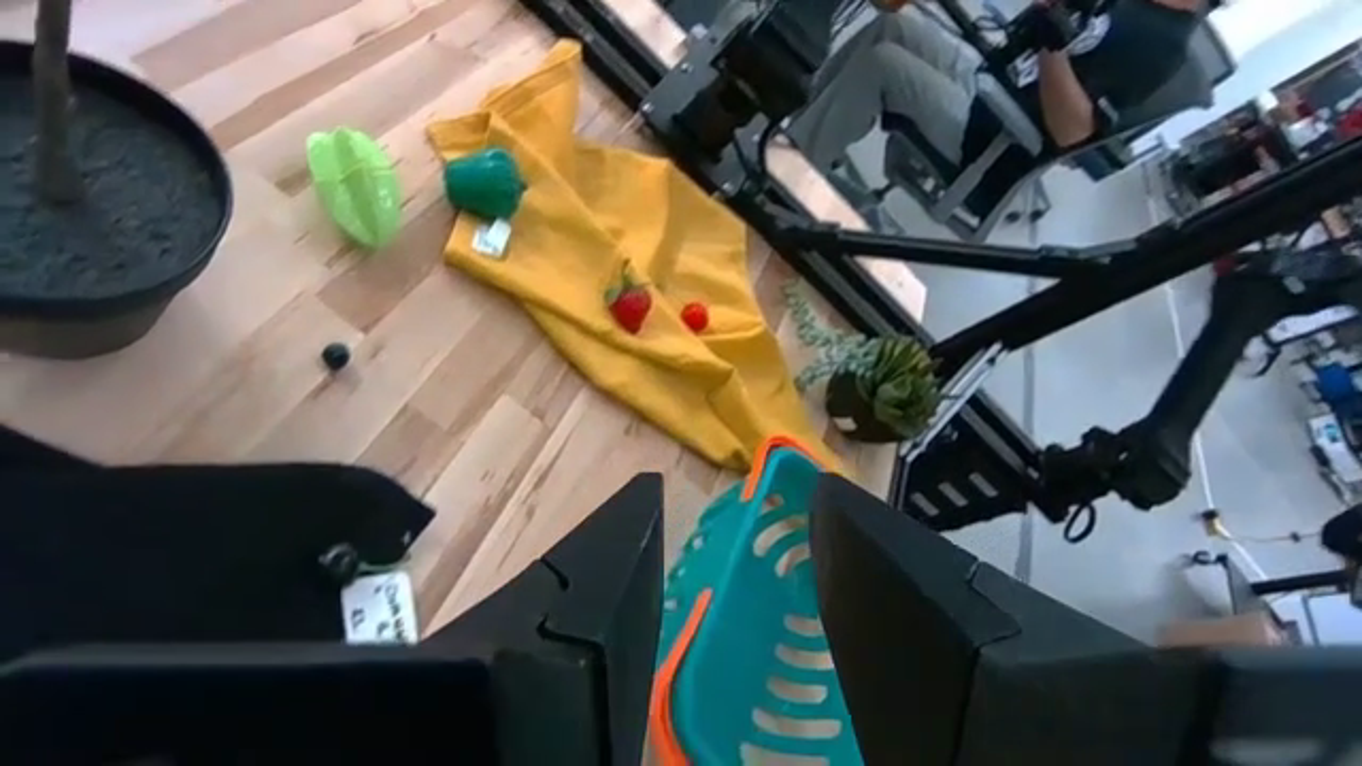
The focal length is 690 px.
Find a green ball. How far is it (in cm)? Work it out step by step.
Pixel: (484, 181)
Edges: (445, 184), (524, 184)
Size in pixels = 524 - 445 = 79 px
Actual size: about 5.5 cm
Depth = focal length * actual size / size in pixels = 690 * 5.5 / 79 = 48.0 cm
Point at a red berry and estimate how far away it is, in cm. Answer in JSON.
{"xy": [692, 311], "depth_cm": 59.3}
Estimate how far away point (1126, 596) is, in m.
2.858
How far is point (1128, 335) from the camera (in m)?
3.983
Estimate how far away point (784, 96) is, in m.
0.632
